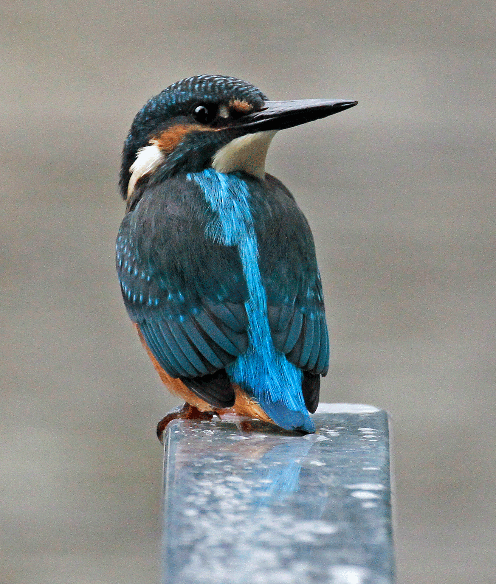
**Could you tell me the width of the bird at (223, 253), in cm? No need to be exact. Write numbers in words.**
six centimetres

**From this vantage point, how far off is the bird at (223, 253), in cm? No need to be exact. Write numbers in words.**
forty-five centimetres

